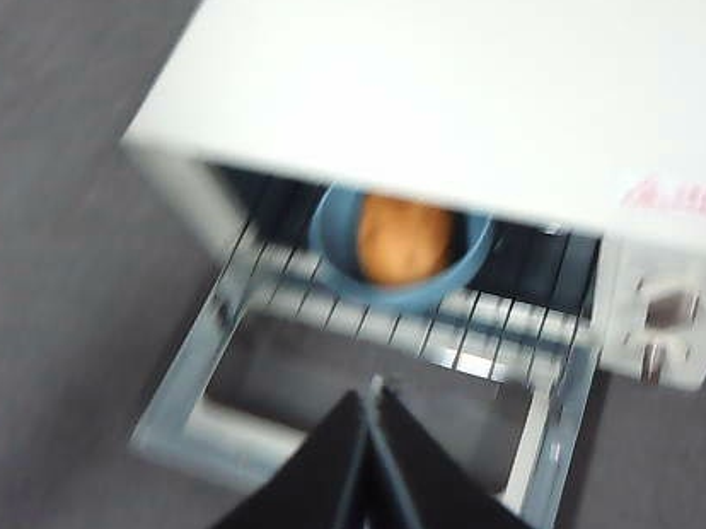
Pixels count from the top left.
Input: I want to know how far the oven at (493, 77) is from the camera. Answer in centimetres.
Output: 42.2
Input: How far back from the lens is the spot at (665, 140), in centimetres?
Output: 38.0
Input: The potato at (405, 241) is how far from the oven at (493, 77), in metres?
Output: 0.110
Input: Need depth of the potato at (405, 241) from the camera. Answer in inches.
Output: 18.4
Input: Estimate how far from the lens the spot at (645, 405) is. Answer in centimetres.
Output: 52.4
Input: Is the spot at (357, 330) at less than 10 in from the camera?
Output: no
